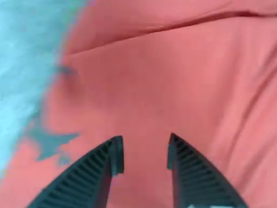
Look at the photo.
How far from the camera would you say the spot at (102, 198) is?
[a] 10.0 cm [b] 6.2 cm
a
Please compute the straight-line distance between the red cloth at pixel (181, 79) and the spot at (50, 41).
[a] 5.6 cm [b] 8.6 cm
b
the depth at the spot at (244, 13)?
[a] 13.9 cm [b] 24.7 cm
a
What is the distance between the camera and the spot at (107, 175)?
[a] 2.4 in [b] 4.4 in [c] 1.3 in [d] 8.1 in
b
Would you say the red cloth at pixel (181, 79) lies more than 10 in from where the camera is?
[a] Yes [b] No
b
